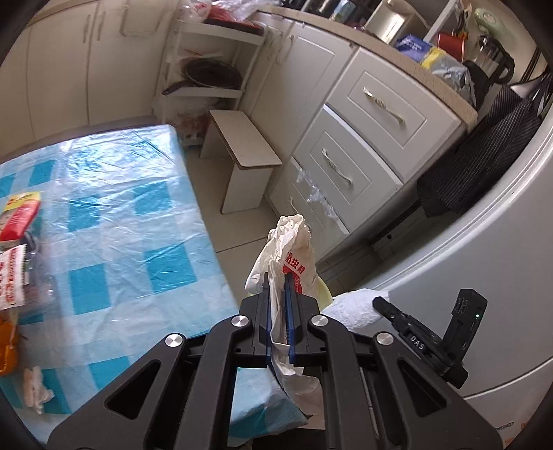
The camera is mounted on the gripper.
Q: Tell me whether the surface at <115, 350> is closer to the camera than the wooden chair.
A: I can't answer that: there isn't a wooden chair in the photo.
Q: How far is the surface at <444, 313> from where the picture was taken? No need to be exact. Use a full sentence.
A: The distance between the lens and the surface at <444, 313> is 28 centimeters.
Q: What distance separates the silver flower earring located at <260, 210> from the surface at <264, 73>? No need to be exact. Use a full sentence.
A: I don't see the silver flower earring anywhere in the frame.
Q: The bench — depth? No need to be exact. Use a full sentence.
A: The image puts the bench at a depth of 73 centimeters.
